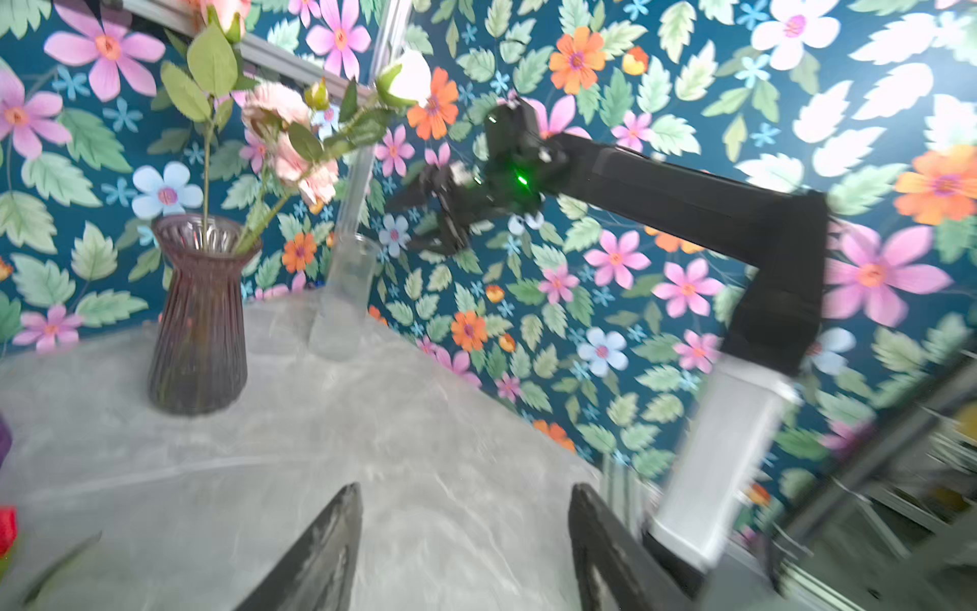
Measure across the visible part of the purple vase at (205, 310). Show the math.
Actual size: about 21.6 cm
Edges: (203, 413), (207, 227)
Size in the image = sqrt((207 - 203)^2 + (413 - 227)^2) = 186 px
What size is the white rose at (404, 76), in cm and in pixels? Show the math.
Actual size: about 5.6 cm
Edges: (379, 76), (431, 77)
Size in the image = sqrt((431 - 379)^2 + (77 - 76)^2) = 52 px
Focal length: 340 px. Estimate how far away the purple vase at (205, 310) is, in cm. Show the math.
Depth = focal length * actual size / size in the image = 340 * 21.6 / 186 = 39.5 cm
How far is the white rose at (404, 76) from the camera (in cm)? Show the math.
Depth = focal length * actual size / size in the image = 340 * 5.6 / 52 = 36.6 cm
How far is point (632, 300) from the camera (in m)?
0.619
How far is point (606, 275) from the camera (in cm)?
62.8
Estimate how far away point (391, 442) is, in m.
0.512
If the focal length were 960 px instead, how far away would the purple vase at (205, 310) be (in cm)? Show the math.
Depth = focal length * actual size / size in the image = 960 * 21.6 / 186 = 111.5 cm
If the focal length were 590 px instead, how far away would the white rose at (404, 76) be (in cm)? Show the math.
Depth = focal length * actual size / size in the image = 590 * 5.6 / 52 = 63.5 cm
